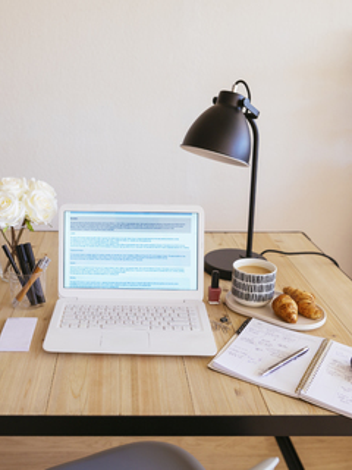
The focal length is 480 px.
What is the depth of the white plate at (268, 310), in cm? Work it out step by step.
Edge pixels: (225, 303), (325, 323)
Real size ≈ 24.9 cm
Size in pixels = √((325 − 225)² + (323 − 303)²) = 102 px
Depth = focal length × real size / size in pixels = 480 × 24.9 / 102 = 117.2 cm
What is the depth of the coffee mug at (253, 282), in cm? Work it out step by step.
Edge pixels: (253, 258), (253, 306)
Real size ≈ 12.2 cm
Size in pixels = 306 − 258 = 48 px
Depth = focal length × real size / size in pixels = 480 × 12.2 / 48 = 122.0 cm
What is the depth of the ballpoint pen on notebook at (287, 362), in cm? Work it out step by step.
Edge pixels: (260, 375), (308, 347)
Real size ≈ 11.5 cm
Size in pixels = √((308 − 260)² + (375 − 347)²) = 56 px
Depth = focal length × real size / size in pixels = 480 × 11.5 / 56 = 98.6 cm
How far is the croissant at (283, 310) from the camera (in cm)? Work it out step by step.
Edge pixels: (285, 293), (285, 322)
Real size ≈ 6.9 cm
Size in pixels = 322 − 293 = 29 px
Depth = focal length × real size / size in pixels = 480 × 6.9 / 29 = 114.2 cm
